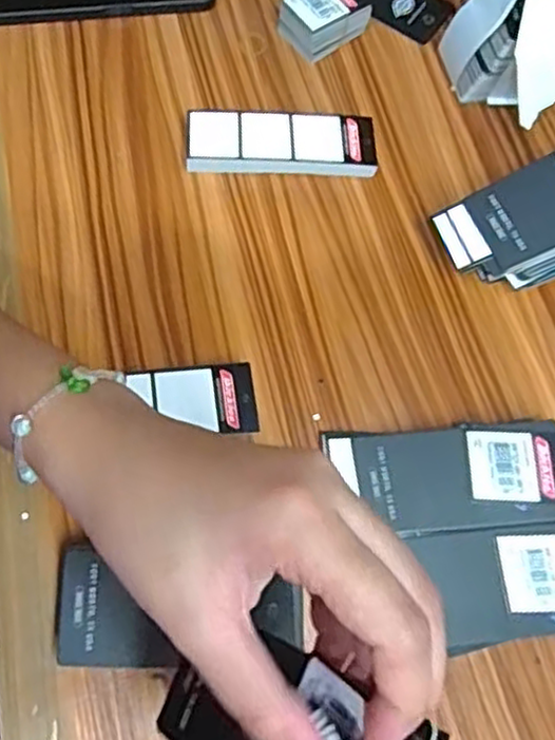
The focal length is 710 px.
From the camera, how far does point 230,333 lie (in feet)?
1.38

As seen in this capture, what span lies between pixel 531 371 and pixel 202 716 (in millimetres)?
272

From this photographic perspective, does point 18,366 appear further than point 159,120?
No

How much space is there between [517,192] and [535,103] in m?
0.07

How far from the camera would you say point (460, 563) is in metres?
0.40

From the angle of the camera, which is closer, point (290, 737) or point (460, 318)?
point (290, 737)

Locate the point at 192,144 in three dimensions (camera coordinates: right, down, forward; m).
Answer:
(-0.055, -0.144, 0.430)

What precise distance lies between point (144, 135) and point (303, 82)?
12.4cm

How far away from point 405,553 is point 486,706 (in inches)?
8.03

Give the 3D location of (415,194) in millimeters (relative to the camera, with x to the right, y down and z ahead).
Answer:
(87, -119, 477)

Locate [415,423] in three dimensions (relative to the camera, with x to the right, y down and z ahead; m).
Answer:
(0.071, 0.024, 0.418)

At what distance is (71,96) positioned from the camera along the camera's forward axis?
446 mm

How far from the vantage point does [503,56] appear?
460mm

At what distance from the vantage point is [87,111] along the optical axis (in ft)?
1.46

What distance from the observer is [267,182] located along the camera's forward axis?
456 mm

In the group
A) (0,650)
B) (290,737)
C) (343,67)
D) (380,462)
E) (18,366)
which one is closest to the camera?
(290,737)

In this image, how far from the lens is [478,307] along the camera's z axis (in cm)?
45.5

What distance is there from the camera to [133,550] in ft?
0.74

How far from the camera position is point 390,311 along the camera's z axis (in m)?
0.44

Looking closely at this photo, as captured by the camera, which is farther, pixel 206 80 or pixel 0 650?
pixel 206 80

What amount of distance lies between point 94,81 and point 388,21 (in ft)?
0.73

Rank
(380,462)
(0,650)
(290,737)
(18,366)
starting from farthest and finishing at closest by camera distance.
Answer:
(380,462) > (0,650) > (18,366) > (290,737)

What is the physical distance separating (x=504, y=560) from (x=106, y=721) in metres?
0.21
